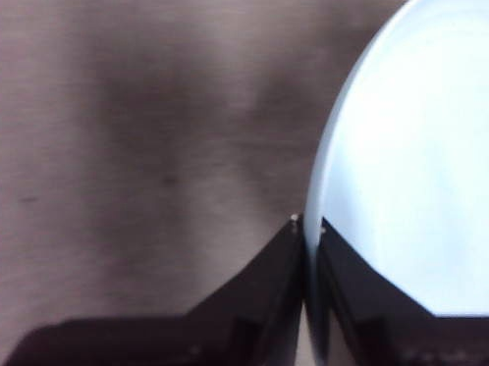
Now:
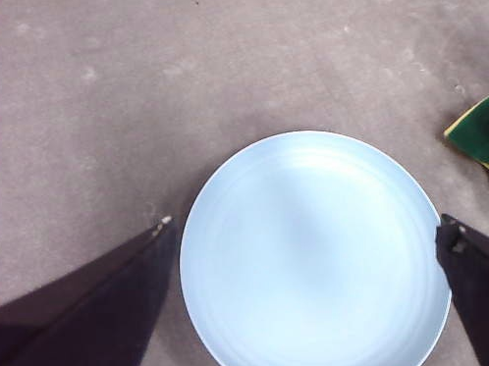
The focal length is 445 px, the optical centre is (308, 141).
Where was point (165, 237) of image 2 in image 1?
on the gripper
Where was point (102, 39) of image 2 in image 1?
out of view
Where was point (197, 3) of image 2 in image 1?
out of view
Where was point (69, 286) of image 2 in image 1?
on the gripper
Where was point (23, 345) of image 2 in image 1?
on the gripper
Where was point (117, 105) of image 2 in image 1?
out of view
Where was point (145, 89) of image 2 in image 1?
out of view
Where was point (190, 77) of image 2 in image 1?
out of view
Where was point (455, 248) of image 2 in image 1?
on the gripper
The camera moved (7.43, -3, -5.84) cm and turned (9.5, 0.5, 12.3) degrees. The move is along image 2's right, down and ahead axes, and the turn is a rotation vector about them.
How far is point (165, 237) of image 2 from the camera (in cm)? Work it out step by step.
Same point in image 1: it moves with the camera, so can't triangulate
Depth by eye ≈ 11.9 cm
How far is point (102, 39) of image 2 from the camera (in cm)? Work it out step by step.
Same point in image 1: out of view, so can't triangulate
Depth by eye ≈ 42.2 cm
